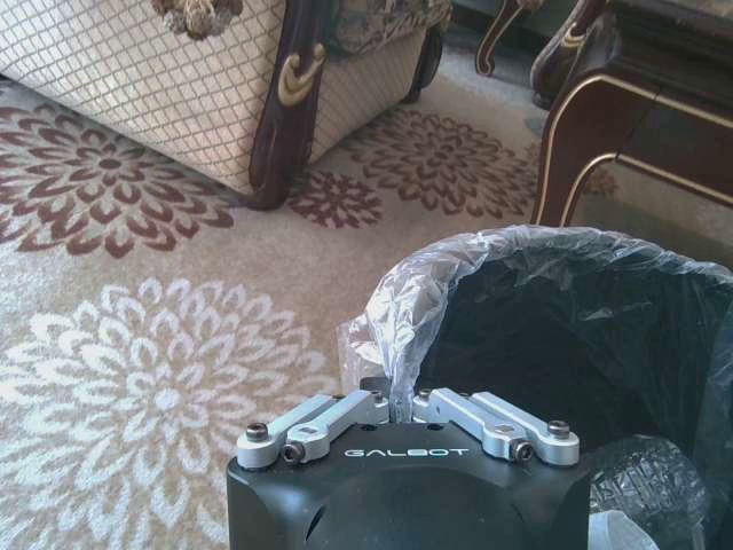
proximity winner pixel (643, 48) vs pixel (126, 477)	Pixel (126, 477)
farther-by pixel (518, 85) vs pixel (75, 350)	1.330 meters
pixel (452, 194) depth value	1.129 meters
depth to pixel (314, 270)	0.815 meters
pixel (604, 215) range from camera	1.232 meters
